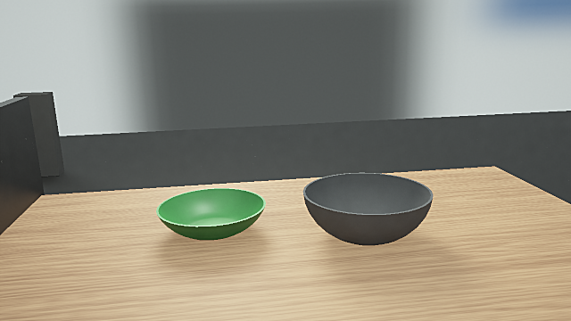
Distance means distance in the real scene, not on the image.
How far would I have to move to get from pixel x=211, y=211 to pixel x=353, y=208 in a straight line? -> 215 mm
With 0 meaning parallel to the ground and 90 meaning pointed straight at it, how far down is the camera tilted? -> 15 deg
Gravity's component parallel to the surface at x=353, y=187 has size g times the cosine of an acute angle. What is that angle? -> 23 deg
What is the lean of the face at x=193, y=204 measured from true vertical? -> 41 deg
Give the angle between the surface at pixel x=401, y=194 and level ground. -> 65 deg
